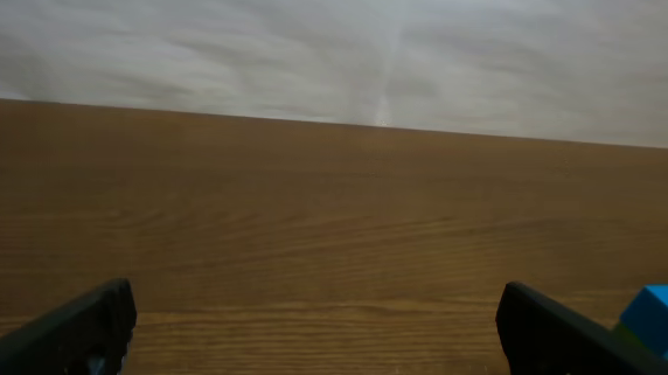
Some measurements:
How much further along its pointing direction must the tool tip go to reach the level of the blue plastic cube (cm)?
=> ~9 centimeters
Vertically, in the gripper's view, how far is the blue plastic cube from the jaws' center line (cm)?
=> down 9 centimeters
How far must I translate sideways so my jaws align with the blue plastic cube (cm)?
=> right 19 centimeters
